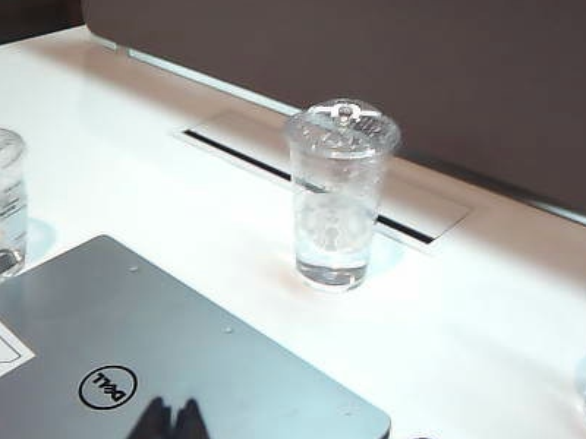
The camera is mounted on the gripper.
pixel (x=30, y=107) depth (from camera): 92.9 centimeters
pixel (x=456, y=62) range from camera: 70.7 centimeters
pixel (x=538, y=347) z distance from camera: 55.5 centimeters
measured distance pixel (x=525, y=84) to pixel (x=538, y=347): 26.3 centimeters
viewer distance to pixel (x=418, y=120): 77.4 centimeters
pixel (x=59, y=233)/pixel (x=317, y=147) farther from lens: pixel (x=59, y=233)
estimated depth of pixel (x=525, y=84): 67.0 centimeters
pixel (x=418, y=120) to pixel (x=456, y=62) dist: 8.9 centimeters
